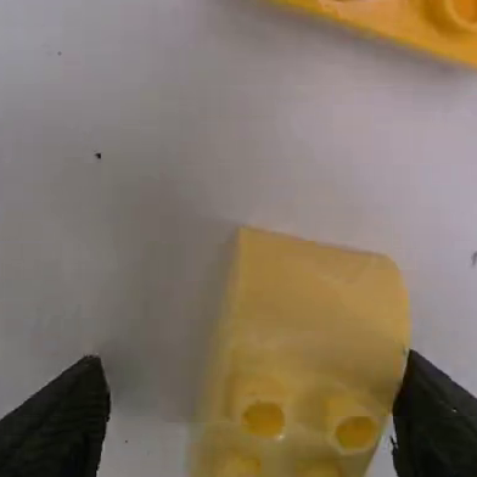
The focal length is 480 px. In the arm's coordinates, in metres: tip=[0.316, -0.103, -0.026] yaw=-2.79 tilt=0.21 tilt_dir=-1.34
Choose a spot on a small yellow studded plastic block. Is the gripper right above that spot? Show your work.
Small yellow studded plastic block: at (309, 323)
Going straight down, the gripper lands at: (250, 379)
Error right in the image ~ 0.009 m
Error up in the image ~ 0.020 m
Image right, in the arm's axes = (cos(yaw), sin(yaw)) = (cos(-2.79), sin(-2.79)) = (-0.939, -0.344)
Image up, in the arm's axes = (-sin(yaw), cos(yaw)) = (0.344, -0.939)
Move = error right * image right + error up * image up = 0.009 * (-0.939, -0.344) + 0.020 * (0.344, -0.939) = (-0.002, -0.022) m
Target = tip + move = (0.316, -0.103) + (-0.002, -0.022) = (0.314, -0.125) m
Distance to move = sqrt((-0.002)**2 + (-0.022)**2) = 0.022 m
Lined up (within 0.02 m)? 0.022 >= 0.02, so no
